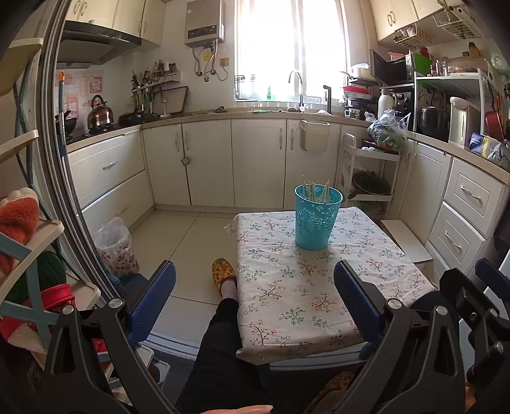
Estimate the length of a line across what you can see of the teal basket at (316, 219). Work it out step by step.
Real span ≈ 10.7 cm
Edges: (295, 217), (335, 220)
Apparent span = √((335 - 295)² + (220 - 217)²) = 40 px
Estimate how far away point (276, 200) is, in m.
1.461
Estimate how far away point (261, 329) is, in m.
0.321
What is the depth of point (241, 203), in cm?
151.3
